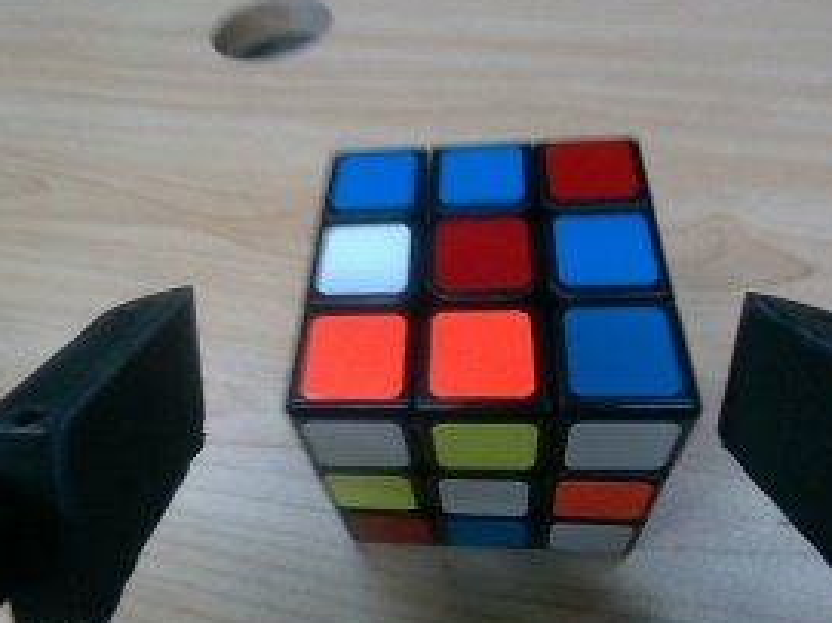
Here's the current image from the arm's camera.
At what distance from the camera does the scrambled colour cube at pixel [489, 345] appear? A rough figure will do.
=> I'd say 8 centimeters.
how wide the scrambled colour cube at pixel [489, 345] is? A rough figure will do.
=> Approximately 5 centimeters.
